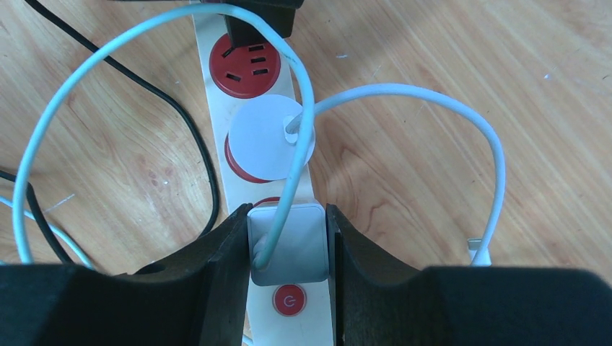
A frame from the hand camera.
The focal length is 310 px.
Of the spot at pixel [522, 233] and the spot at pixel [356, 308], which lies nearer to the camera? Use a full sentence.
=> For the spot at pixel [522, 233] versus the spot at pixel [356, 308], closer to the camera is the spot at pixel [356, 308].
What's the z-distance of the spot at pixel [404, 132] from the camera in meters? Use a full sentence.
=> The camera sees the spot at pixel [404, 132] at a depth of 0.190 m.
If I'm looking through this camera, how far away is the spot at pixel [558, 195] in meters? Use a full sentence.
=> The range from the camera to the spot at pixel [558, 195] is 0.187 m.
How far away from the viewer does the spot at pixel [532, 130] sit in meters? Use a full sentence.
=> The camera is separated from the spot at pixel [532, 130] by 0.188 m.
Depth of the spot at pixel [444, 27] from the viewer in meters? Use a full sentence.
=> The distance between the camera and the spot at pixel [444, 27] comes out to 0.189 m.
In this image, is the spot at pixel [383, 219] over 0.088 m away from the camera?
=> yes
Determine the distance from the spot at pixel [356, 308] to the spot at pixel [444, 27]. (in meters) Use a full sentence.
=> The spot at pixel [444, 27] lies at a distance from the spot at pixel [356, 308] of about 0.186 m.
